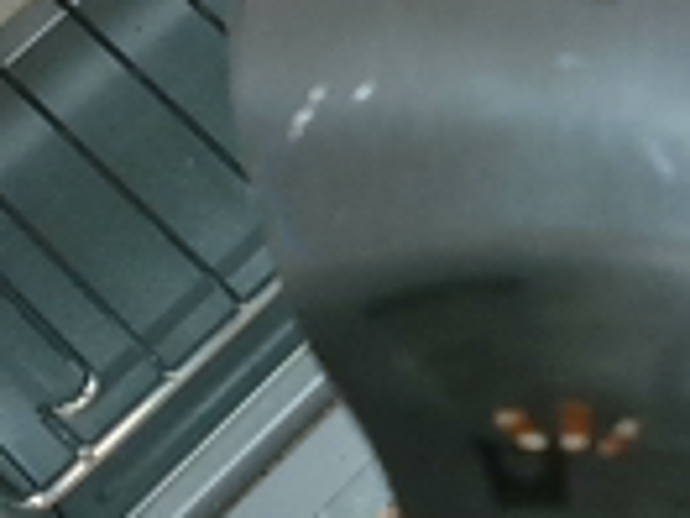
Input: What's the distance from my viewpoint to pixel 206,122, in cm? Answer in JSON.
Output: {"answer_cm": 31.4}
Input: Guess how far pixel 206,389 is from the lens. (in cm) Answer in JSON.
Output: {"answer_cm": 33.4}
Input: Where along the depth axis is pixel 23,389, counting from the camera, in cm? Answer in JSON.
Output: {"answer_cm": 30.0}
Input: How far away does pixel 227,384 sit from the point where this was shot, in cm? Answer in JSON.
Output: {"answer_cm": 33.6}
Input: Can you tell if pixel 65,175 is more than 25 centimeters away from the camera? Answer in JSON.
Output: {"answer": true}
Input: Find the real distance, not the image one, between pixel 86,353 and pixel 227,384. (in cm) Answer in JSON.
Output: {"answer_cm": 4.3}
